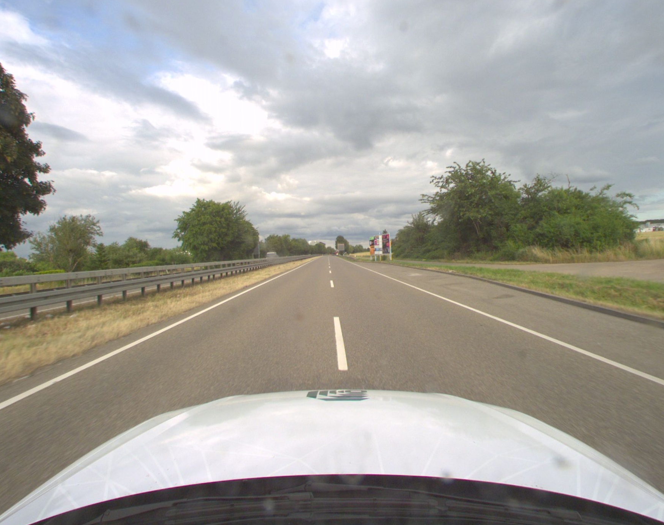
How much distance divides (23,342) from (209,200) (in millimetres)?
58153

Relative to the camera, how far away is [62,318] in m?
9.22

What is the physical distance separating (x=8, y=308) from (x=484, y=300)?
11.7 m

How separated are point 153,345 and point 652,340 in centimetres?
805

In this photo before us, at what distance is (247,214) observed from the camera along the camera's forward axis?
226 ft

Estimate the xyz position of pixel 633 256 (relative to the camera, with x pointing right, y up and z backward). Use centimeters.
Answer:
(1737, 36, -2124)

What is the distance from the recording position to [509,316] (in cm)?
830

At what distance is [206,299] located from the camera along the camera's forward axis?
12178mm

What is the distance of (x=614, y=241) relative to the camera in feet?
80.2

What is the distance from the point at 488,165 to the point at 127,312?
111 feet

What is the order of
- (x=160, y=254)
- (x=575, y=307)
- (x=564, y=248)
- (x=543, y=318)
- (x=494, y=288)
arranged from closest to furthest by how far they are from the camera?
1. (x=543, y=318)
2. (x=575, y=307)
3. (x=494, y=288)
4. (x=564, y=248)
5. (x=160, y=254)

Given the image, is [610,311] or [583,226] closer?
[610,311]

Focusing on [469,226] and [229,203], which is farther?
[229,203]

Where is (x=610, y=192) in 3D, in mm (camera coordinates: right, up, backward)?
(21136, 5279, -27812)

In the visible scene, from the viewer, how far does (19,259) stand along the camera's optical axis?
171 ft

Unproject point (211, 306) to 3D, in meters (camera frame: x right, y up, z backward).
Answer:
(-3.52, -1.27, -10.84)

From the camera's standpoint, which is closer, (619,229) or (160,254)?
(619,229)

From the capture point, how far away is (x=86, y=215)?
4813 centimetres

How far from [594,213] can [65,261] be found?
5758 cm

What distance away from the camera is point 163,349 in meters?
6.02

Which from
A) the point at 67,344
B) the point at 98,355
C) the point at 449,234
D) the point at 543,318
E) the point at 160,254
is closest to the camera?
the point at 98,355

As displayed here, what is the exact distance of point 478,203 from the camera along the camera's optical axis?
36953mm

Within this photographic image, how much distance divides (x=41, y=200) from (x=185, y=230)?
42225mm
